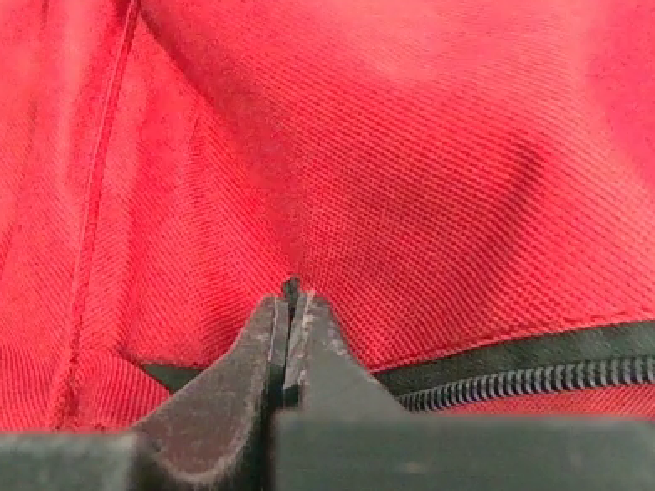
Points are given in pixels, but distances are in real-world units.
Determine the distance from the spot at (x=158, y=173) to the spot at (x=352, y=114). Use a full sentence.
The spot at (x=352, y=114) lies at a distance from the spot at (x=158, y=173) of about 6.4 cm.
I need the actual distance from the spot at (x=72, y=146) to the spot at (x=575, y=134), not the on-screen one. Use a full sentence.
Between the spot at (x=72, y=146) and the spot at (x=575, y=134), the distance is 12.7 cm.
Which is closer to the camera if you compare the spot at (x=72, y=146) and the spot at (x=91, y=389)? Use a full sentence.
From the camera's viewpoint, the closer of the spot at (x=72, y=146) and the spot at (x=91, y=389) is the spot at (x=91, y=389).
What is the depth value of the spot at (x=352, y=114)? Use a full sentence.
Measured from the camera, the spot at (x=352, y=114) is 14.5 cm away.
